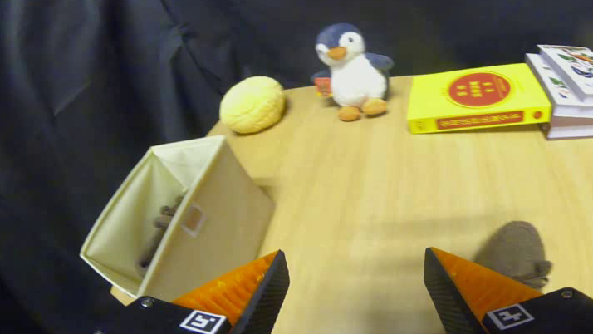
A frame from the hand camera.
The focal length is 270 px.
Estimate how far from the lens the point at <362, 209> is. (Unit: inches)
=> 15.5
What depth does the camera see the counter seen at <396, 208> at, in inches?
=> 14.5
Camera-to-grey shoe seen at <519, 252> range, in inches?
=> 7.8
